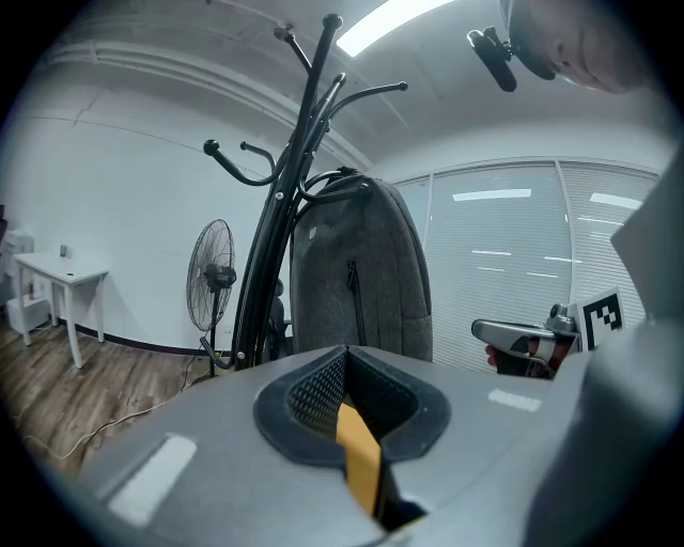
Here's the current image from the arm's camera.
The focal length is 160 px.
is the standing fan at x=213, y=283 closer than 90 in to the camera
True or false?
True.
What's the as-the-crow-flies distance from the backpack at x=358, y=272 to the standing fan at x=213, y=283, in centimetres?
116.6 cm.
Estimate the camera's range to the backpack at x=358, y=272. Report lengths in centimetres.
21.4 cm.
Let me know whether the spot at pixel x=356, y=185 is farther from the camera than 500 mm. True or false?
False.
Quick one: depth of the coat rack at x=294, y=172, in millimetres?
216 mm.
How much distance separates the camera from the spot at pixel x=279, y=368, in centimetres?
7.4 cm.
